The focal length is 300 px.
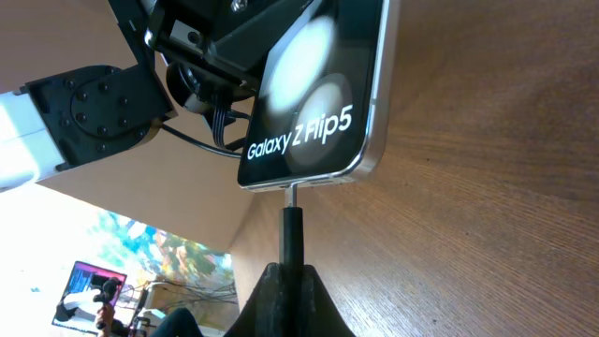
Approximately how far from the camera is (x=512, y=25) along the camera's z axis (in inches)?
11.11

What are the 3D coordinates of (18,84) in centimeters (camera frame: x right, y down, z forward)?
(-55.1, -16.4, 59.5)

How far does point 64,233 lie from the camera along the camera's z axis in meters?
1.978

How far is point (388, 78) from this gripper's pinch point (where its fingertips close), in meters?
0.064

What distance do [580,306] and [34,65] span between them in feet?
2.778

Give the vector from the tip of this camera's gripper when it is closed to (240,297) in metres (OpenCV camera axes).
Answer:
(-0.114, 0.225, 0.513)

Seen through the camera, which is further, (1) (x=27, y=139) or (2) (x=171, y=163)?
(2) (x=171, y=163)

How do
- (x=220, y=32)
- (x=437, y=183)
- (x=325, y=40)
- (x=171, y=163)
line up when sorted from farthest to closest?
(x=171, y=163)
(x=437, y=183)
(x=220, y=32)
(x=325, y=40)

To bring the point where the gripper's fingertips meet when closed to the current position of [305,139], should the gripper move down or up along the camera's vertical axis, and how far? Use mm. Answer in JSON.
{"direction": "up", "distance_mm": 43}

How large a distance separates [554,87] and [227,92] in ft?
0.780

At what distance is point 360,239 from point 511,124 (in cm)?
18.8

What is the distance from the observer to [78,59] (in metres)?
0.613

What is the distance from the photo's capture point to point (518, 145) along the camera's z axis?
230 millimetres

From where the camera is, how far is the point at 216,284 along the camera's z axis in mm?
2422

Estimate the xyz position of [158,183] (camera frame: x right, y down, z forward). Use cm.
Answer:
(-33.5, 3.7, 73.4)

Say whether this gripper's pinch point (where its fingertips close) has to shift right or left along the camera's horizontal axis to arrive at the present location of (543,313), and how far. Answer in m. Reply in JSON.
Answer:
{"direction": "right", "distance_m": 0.144}

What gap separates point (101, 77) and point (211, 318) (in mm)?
2415

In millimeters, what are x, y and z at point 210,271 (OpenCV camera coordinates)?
(-690, 819, 2408)

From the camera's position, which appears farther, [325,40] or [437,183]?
[437,183]

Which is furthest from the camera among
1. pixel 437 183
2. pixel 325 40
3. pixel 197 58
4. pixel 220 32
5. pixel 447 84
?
pixel 447 84

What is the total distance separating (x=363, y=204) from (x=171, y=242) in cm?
221.9

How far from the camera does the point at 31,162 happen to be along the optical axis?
194mm

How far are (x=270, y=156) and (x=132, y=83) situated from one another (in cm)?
14.9

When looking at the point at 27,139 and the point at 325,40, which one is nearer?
the point at 325,40

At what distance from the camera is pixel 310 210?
0.492 m

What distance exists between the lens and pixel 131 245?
2156 millimetres

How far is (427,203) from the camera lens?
0.285 m
